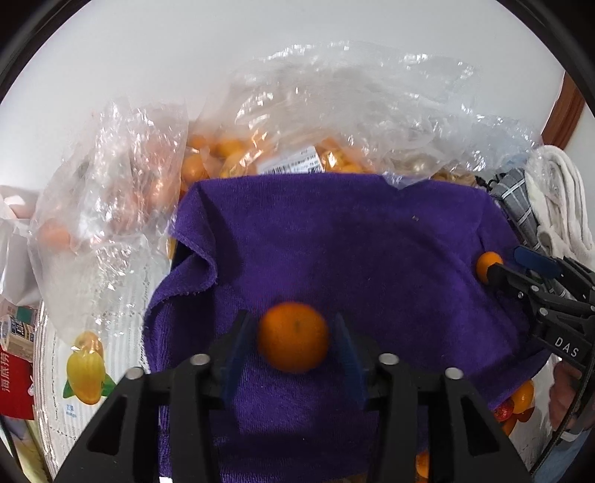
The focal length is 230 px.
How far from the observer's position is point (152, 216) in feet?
0.506

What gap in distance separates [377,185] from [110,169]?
236mm

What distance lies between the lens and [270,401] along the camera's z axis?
0.388ft

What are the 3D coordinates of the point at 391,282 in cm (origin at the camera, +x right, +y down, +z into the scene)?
(7.5, 1.9, 16.6)

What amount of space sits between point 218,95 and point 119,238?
0.561 feet

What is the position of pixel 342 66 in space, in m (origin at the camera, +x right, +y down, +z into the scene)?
(0.047, -0.188, 0.163)

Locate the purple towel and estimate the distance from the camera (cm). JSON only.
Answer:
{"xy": [334, 237], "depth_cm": 18.5}

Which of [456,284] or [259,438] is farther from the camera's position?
[456,284]

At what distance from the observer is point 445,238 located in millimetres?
191

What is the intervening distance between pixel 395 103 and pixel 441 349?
0.791 feet

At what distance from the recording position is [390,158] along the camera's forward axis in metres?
0.193

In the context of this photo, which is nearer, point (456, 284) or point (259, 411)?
point (259, 411)

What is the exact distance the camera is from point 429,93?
0.165 m

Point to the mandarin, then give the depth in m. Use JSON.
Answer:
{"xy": [293, 342], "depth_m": 0.113}

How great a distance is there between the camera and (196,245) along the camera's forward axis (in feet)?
0.459

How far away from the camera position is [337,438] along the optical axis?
0.345 feet

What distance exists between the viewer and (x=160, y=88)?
0.164 meters

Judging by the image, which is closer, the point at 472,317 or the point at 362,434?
the point at 362,434

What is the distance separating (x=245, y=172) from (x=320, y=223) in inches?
3.04
